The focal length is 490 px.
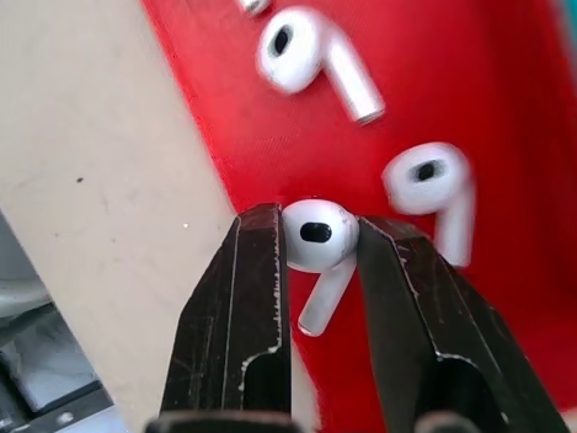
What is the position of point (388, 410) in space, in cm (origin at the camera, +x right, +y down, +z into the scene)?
(1.6, 3.0, 7.7)

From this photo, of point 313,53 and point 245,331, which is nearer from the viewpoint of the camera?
point 245,331

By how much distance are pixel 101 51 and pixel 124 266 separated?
54mm

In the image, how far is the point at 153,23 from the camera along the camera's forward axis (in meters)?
0.112

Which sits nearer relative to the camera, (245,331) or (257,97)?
(245,331)

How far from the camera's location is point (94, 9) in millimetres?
112

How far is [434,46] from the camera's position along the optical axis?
105 millimetres

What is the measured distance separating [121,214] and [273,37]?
0.192ft

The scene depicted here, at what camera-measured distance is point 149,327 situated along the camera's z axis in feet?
0.431

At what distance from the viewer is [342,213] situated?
0.320 ft

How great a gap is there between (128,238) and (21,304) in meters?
0.194

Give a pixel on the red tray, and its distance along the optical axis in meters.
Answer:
[390,48], 0.106 meters

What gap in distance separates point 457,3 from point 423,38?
0.033 feet

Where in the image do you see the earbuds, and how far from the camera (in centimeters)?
[316, 235], 9.8 centimeters

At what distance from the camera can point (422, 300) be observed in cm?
6.9

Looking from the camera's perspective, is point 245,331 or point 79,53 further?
point 79,53

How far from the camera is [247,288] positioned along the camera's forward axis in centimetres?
7.0

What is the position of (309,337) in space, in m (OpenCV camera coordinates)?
(0.005, 0.031, 0.125)

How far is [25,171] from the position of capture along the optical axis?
122mm
